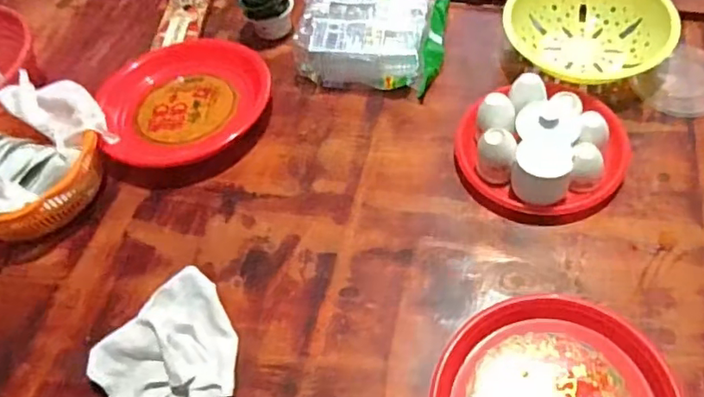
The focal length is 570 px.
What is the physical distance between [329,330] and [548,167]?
329 millimetres

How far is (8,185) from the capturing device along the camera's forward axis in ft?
2.620

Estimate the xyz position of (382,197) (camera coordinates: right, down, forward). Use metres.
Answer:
(0.042, -0.001, 0.771)

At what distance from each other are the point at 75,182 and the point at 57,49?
390mm

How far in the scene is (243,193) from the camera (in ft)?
2.662

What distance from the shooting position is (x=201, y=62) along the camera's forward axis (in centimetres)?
91.6

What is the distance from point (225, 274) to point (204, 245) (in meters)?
0.059

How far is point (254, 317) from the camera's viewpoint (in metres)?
0.699

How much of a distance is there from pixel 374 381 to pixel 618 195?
39.3 cm

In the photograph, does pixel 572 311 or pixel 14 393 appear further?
pixel 14 393

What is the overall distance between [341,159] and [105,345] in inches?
14.66

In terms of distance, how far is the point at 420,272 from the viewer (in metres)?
0.697

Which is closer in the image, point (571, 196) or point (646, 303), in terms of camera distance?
point (646, 303)

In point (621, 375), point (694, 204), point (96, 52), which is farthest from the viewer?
point (96, 52)

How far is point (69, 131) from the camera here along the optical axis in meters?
0.812

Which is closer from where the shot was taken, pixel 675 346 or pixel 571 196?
pixel 675 346

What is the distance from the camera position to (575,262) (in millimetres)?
668

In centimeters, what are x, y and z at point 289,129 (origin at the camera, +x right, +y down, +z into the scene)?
(-9.0, -10.1, 86.8)

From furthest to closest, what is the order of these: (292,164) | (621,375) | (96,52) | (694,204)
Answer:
1. (96,52)
2. (292,164)
3. (694,204)
4. (621,375)

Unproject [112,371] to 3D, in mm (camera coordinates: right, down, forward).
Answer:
(-267, 196, 676)

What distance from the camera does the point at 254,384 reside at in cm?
64.9

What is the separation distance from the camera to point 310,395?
63.8cm

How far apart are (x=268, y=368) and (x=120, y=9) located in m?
0.765
